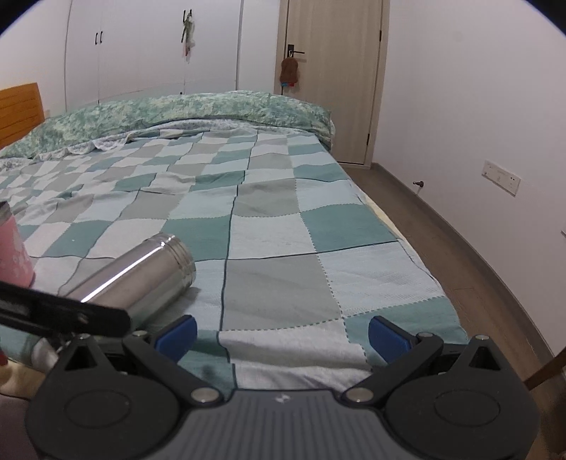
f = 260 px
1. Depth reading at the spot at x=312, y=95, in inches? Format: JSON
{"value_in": 74.1}
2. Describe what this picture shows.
A black gripper is in front of a bed with a checked cover, with a shiny metal cup lying on it and a door and white cupboard doors in the background.
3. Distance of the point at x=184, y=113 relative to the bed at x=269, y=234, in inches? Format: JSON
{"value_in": 33.1}
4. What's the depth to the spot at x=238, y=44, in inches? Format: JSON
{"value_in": 61.4}
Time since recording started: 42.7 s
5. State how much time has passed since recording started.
42.7 s
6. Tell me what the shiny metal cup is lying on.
The metal cup is lying on the checked bed cover.
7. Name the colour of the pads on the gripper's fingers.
The pads on the gripper's fingers are blue.
